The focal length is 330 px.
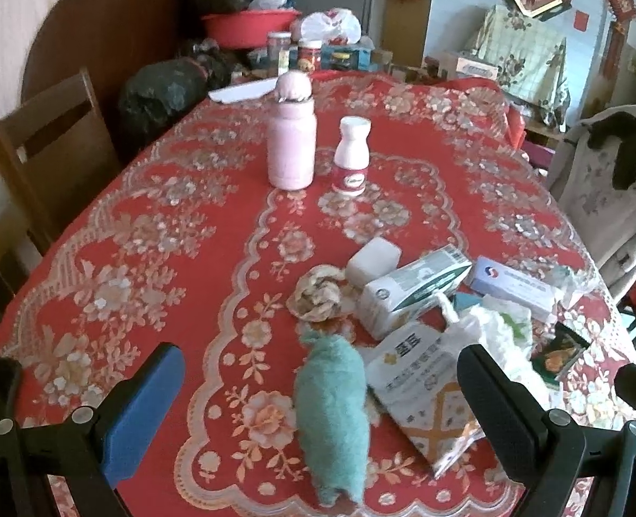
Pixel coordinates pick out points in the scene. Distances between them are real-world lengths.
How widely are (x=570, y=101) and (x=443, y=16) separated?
4.851ft

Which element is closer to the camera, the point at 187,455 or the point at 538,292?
the point at 187,455

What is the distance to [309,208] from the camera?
439 millimetres

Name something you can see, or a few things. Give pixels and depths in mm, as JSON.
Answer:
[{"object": "teal cloth", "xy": [334, 421], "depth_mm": 186}, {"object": "red floral tablecloth", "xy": [140, 241], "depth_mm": 373}]

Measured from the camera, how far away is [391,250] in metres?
0.34

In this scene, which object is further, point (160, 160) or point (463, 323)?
point (160, 160)

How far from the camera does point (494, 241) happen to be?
41.7 centimetres

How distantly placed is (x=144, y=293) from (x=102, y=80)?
36.85 inches

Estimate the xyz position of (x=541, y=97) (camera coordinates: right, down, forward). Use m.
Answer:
(2.033, -1.466, 2.194)

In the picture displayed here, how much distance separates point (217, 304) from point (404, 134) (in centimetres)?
55.3

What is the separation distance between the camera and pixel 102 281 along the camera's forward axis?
0.32 m

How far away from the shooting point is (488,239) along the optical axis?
1.364ft

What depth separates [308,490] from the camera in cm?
19.5

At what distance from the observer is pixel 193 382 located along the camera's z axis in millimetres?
251

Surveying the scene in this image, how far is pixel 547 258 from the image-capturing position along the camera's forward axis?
39.9 centimetres

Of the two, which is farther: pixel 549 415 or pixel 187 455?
pixel 187 455

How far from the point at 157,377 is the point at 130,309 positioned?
257 millimetres

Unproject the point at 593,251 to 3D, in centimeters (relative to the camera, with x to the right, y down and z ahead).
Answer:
(84.8, -2.1, 73.8)
